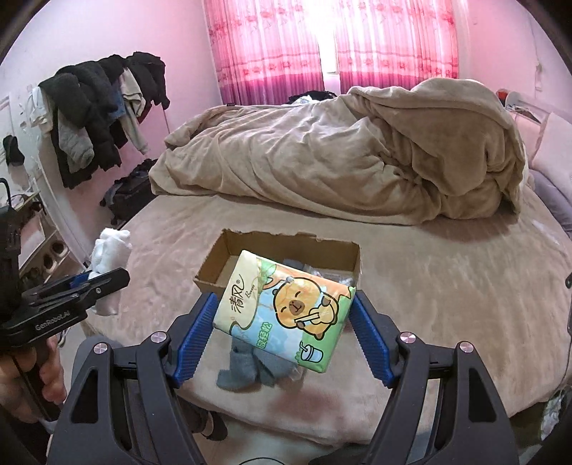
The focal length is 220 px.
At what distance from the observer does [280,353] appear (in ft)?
0.308

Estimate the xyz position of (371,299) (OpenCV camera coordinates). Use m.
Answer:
(0.151, 0.110, 0.340)

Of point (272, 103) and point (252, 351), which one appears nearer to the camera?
point (252, 351)

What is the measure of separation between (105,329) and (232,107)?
90.8cm

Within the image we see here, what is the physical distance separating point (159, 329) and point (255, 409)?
220 millimetres

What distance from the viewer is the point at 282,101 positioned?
94.66 inches

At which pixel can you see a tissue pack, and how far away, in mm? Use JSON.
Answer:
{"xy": [286, 307], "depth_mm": 100}

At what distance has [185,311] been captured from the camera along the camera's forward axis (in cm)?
35.7

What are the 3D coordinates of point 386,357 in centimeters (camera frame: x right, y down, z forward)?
(3.8, 4.4, 6.4)

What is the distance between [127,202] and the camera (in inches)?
48.70

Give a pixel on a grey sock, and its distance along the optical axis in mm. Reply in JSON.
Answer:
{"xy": [247, 367], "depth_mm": 241}

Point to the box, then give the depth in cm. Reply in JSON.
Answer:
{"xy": [286, 246], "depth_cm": 39.2}

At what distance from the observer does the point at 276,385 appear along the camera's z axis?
258 millimetres

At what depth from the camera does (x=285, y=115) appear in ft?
2.329

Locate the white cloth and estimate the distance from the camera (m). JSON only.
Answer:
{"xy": [107, 258], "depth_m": 0.160}

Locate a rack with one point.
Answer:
[100,107]

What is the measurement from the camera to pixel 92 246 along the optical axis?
1280 millimetres

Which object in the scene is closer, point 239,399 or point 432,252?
point 239,399

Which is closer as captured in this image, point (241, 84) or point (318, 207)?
point (318, 207)

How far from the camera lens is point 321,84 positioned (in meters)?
2.160

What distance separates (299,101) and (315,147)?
58.3 centimetres

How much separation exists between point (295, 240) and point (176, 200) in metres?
0.515
